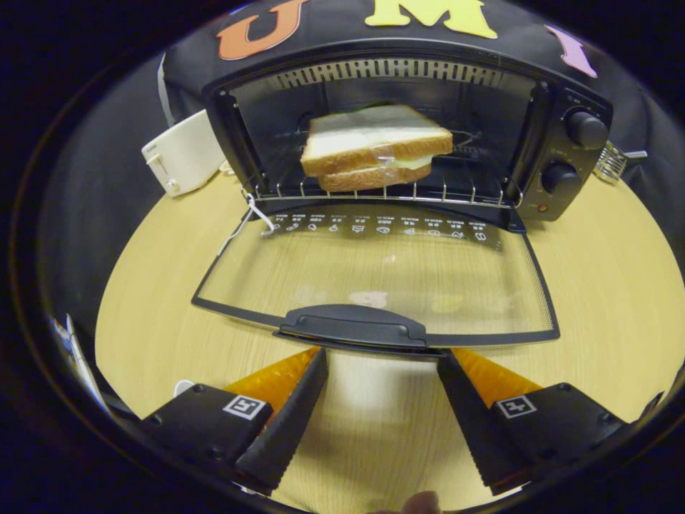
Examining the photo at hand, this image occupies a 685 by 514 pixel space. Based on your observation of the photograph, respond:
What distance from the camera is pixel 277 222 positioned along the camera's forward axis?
23.9cm

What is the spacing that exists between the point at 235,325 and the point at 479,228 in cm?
24.7

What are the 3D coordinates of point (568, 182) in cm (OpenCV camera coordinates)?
(18.6, -7.7, 11.1)

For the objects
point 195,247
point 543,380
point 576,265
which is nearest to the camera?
point 543,380

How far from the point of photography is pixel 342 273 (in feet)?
0.598

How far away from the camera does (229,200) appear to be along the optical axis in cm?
29.8

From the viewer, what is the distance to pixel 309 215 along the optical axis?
23.9 centimetres

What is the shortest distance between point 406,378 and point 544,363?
0.378 feet

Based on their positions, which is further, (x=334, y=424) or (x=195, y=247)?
(x=195, y=247)

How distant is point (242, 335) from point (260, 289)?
48 mm

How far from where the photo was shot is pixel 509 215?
0.562 feet

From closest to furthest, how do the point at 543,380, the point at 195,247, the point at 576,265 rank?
the point at 543,380 → the point at 576,265 → the point at 195,247

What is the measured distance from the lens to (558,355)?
105 millimetres

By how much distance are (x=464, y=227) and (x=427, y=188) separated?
2.19 inches

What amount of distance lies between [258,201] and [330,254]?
0.363 feet

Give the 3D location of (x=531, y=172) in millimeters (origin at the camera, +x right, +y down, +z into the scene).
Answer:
(151, -84, 128)

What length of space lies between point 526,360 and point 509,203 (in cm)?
16.2

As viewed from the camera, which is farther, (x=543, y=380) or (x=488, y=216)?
(x=488, y=216)

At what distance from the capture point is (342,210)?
0.235 metres

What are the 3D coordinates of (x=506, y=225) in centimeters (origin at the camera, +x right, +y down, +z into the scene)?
(15.4, -3.6, 17.6)

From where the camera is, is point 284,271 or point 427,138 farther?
point 284,271

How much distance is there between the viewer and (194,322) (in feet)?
0.596

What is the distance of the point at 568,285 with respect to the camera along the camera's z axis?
5.51 inches
